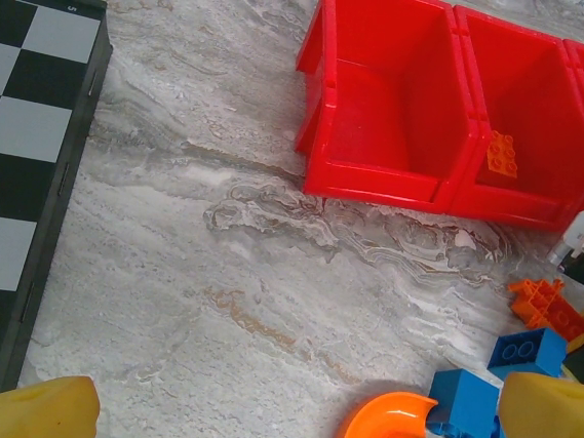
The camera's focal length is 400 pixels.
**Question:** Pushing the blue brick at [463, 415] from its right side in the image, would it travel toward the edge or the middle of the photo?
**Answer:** the middle

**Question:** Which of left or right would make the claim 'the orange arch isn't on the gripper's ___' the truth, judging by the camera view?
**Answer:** left

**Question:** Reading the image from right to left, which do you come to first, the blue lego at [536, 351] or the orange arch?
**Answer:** the blue lego

